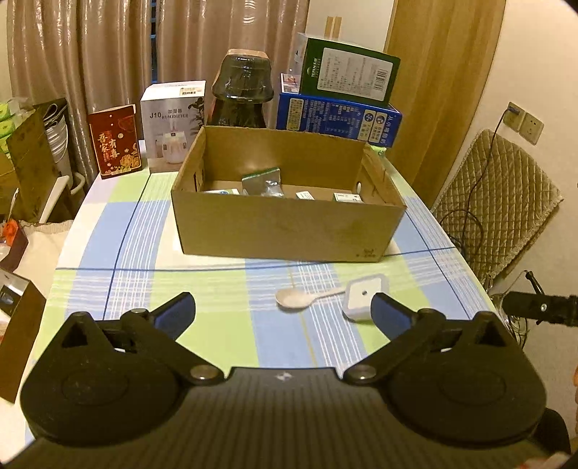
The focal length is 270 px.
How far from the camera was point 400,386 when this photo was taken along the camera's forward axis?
5.1 cm

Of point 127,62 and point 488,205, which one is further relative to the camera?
point 127,62

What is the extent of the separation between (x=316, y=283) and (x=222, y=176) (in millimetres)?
299

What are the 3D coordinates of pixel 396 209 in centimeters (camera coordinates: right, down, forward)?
(16.2, -2.8, 36.3)

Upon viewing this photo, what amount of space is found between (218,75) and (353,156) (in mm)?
319

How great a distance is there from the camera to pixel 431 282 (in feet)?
1.406

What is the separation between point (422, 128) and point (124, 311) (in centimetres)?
97.8

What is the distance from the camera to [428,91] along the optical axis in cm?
70.2

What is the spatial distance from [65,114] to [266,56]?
1.317m

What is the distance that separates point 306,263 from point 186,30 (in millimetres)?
1375

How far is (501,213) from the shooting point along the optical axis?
2.246 feet

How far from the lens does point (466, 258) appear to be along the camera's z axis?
0.842 m

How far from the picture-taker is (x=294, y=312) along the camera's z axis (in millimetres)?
365

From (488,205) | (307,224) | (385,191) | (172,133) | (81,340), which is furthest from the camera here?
(488,205)

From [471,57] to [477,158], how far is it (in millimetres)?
375

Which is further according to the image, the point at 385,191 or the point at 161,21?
the point at 161,21

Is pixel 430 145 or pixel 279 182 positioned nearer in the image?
pixel 279 182

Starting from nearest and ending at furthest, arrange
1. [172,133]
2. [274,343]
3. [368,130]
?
[274,343], [172,133], [368,130]

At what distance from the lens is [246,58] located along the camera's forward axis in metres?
0.427

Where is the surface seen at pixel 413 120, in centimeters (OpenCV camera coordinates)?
(43.6, -36.6, 77.6)

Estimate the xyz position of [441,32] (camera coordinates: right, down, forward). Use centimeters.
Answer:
(48.9, -60.7, 55.2)

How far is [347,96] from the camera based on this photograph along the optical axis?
50.2 cm

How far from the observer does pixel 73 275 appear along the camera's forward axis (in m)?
0.339
